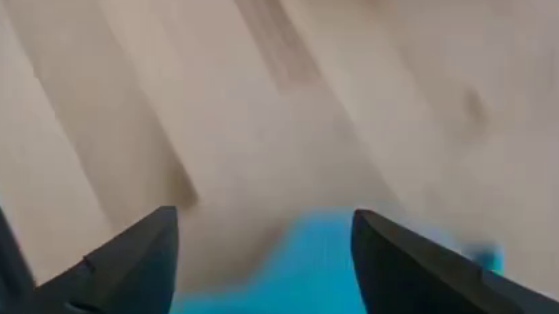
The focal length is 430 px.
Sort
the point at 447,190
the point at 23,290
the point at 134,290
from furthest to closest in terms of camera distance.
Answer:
1. the point at 447,190
2. the point at 23,290
3. the point at 134,290

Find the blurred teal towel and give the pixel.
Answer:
(294, 306)

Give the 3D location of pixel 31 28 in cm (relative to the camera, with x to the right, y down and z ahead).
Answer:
(-13.3, -6.9, 21.7)

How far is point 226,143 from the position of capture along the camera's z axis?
0.231m

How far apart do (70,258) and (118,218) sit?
1.21 inches

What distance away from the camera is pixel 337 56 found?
0.250 m

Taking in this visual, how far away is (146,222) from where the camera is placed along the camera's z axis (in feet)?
0.300

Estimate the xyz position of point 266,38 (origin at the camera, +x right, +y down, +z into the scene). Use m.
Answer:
(-0.008, -0.067, 0.243)

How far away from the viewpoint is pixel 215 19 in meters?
0.238

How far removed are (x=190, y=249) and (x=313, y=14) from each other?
0.148 meters

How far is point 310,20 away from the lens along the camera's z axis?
24.9 centimetres

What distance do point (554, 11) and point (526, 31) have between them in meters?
0.025

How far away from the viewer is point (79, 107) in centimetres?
21.7

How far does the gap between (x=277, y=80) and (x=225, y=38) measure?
0.037 meters

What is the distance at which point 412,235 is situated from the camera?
0.094m

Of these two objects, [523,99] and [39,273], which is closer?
[39,273]

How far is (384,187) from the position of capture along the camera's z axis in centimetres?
24.6

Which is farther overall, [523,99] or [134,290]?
[523,99]
